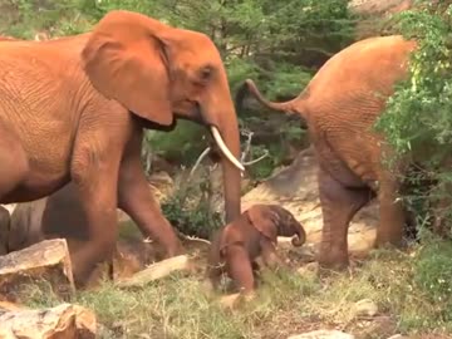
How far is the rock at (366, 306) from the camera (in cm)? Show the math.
Endpoints: (352, 307), (378, 307)
Actual size ≈ 16.3 cm
Apparent size = 378 - 352 = 26 px
Focal length ≈ 2640 px
Distance from the camera = focal length * actual size / apparent size = 2640 * 16.3 / 26 = 1655.1 cm
